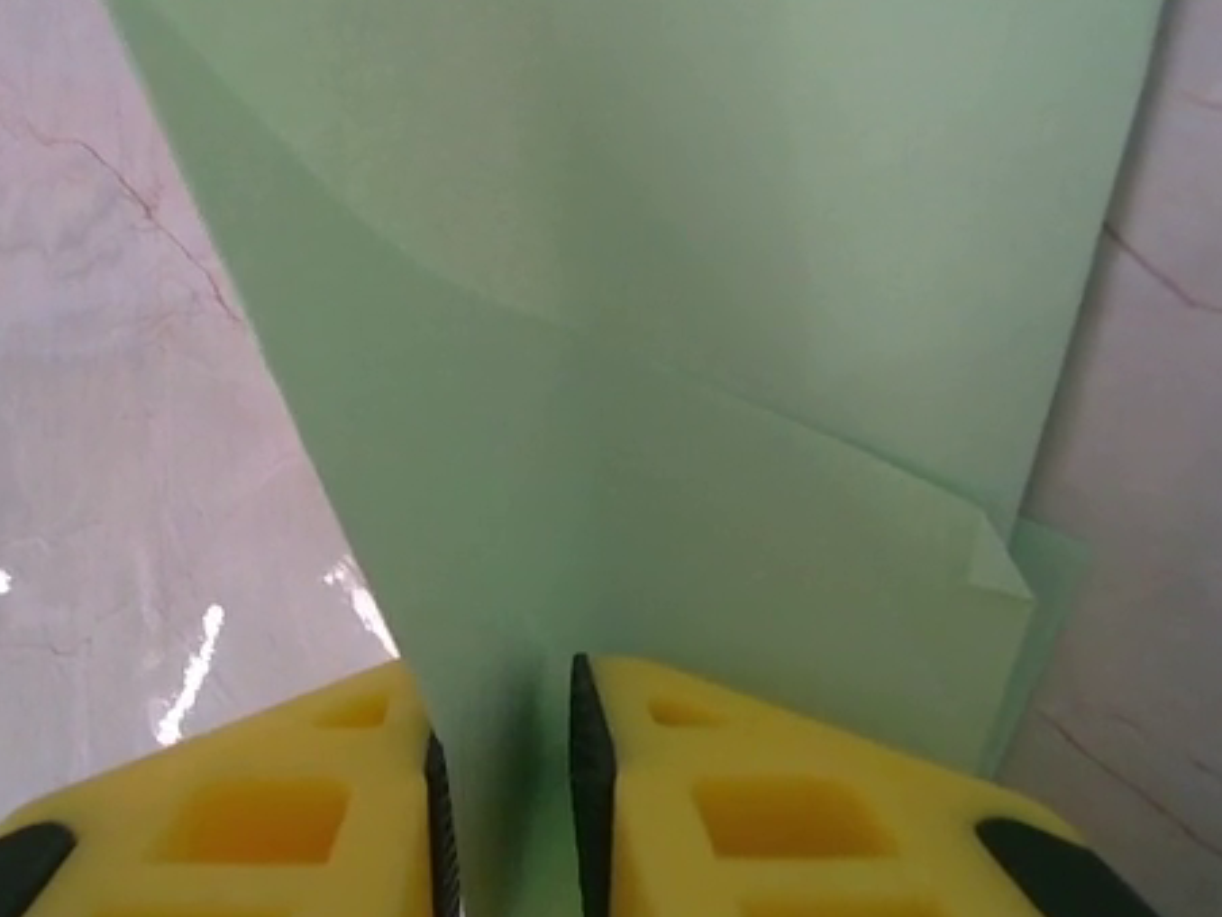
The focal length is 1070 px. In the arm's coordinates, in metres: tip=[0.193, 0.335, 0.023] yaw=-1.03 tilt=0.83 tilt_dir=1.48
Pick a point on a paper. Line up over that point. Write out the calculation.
Paper: at (642, 41)
Spot straight below the gripper: (518, 710)
Gap right in the picture ~ 0.004 m
Gap up in the picture ~ 0.059 m
Picture right, in the arm's axes = (cos(yaw), sin(yaw)) = (cos(-1.03), sin(-1.03)) = (0.515, -0.857)
Picture up, in the arm's axes = (-sin(yaw), cos(yaw)) = (0.857, 0.515)
Move = gap right * picture right + gap up * picture up = 0.004 * (0.515, -0.857) + 0.059 * (0.857, 0.515) = (0.053, 0.027) m
Goal = tip + move = (0.193, 0.335) + (0.053, 0.027) = (0.246, 0.362) m
Distance to move = sqrt(0.053**2 + 0.027**2) = 0.059 m
Lined up before the move (within 0.02 m)? 0.059 >= 0.02, so no
